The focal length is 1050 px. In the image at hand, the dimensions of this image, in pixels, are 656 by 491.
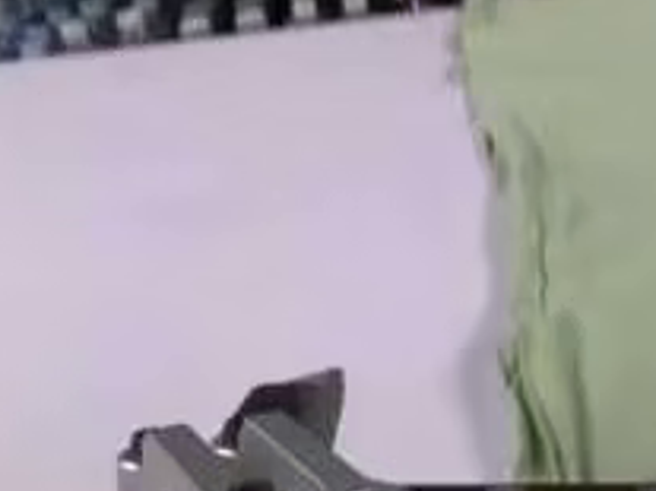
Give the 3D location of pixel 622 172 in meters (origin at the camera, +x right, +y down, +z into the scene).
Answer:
(0.131, -0.032, 0.451)

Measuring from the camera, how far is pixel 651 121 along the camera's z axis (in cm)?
48.5

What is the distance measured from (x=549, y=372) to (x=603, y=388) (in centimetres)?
1.8

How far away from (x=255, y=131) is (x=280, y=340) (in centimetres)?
17.7

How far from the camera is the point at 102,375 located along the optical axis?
39.5 centimetres

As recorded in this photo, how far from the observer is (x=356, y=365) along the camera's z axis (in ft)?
1.223

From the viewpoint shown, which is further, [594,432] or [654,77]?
[654,77]

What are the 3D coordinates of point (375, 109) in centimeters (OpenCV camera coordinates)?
(2.6, -7.1, 54.3)

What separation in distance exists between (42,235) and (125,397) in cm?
13.1

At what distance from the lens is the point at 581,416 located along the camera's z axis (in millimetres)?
331

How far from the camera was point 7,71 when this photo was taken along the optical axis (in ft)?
2.190

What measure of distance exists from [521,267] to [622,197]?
6.8 centimetres

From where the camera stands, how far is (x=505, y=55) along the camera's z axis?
1.875 ft

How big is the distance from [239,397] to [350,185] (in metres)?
0.140

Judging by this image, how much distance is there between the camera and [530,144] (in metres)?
0.480

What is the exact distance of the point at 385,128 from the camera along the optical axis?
0.524 metres

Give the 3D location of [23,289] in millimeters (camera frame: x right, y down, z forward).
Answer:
(-120, 16, 454)

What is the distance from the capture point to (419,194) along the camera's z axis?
46.5cm

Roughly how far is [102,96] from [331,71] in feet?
0.425
